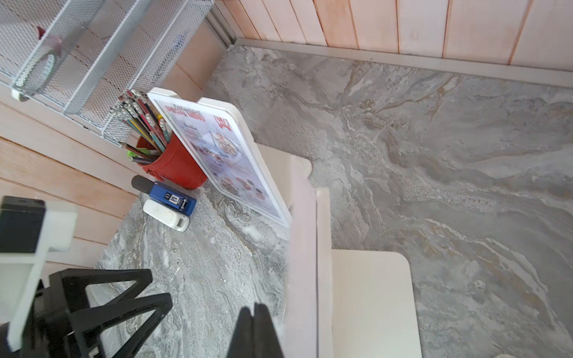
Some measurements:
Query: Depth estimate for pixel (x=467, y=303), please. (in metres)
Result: 0.305 m
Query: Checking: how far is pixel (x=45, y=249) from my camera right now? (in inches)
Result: 7.0 in
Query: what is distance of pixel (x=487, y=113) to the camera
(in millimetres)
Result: 360 mm
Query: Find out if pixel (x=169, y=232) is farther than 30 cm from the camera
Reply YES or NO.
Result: YES
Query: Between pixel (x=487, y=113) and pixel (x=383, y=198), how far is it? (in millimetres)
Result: 156 mm
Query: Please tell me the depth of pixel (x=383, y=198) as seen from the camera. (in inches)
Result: 14.8 in
